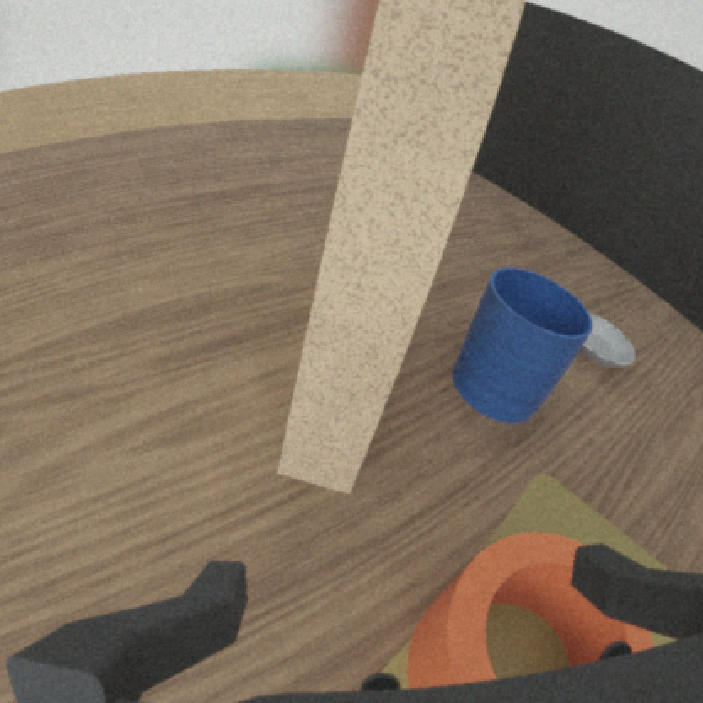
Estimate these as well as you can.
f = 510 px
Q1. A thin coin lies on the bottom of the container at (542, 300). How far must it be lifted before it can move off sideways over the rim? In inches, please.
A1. 3.0

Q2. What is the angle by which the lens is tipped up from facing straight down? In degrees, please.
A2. 51

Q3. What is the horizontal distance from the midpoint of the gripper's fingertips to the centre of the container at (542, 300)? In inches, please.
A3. 9.8

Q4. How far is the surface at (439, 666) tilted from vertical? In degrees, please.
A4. 0

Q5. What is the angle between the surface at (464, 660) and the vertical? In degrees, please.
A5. 90

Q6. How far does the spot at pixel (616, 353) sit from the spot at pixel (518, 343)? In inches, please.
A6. 8.6

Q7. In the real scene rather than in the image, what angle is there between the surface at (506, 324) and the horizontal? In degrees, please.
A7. 90

